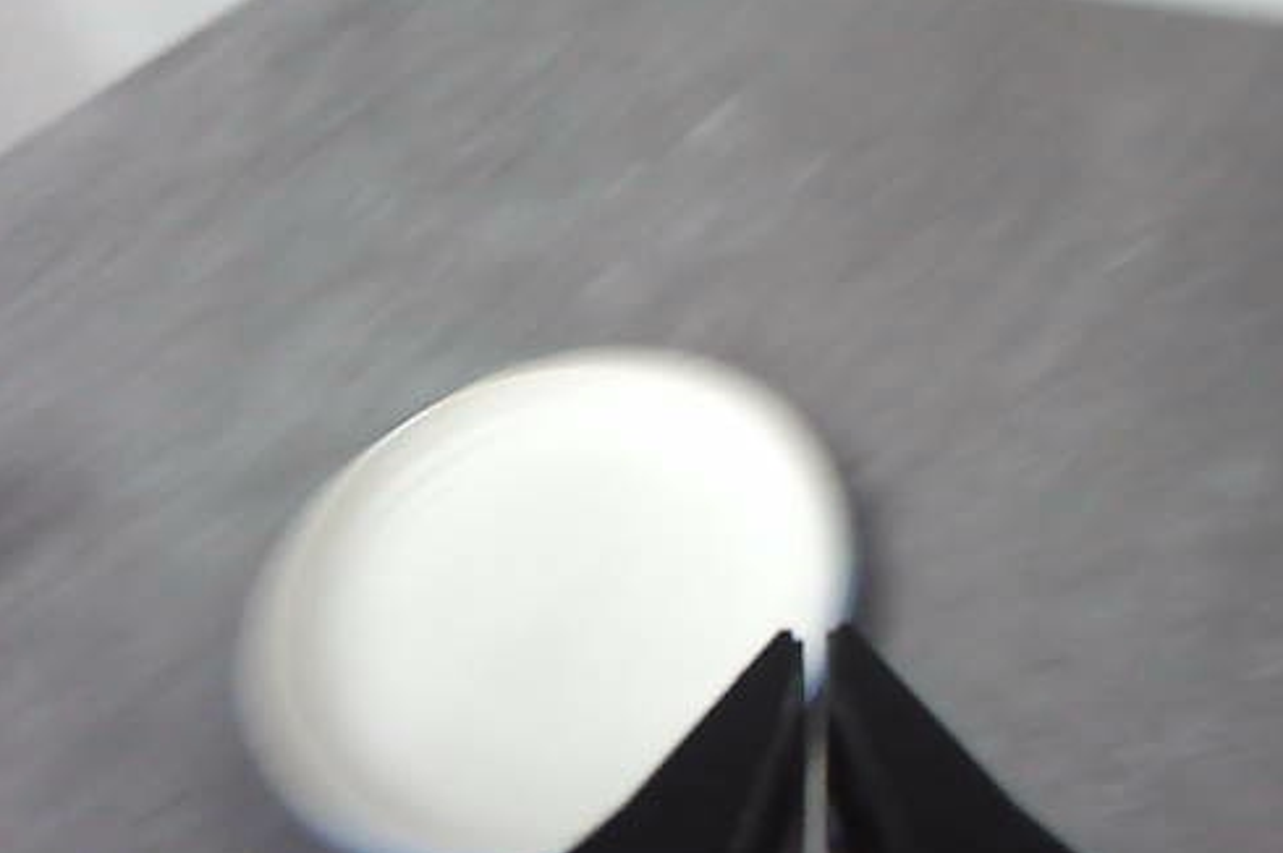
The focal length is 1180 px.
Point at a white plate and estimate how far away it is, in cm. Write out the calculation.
Location: (517, 597)
Edges: (270, 781), (803, 424)
Size in the image = sqrt((803 - 270)**2 + (781 - 424)**2) = 642 px
Actual size ~ 23.8 cm
Distance from the camera = focal length * actual size / size in the image = 1180 * 23.8 / 642 = 43.7 cm
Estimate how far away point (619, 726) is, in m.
0.403
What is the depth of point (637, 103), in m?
0.702
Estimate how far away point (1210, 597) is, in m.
0.417
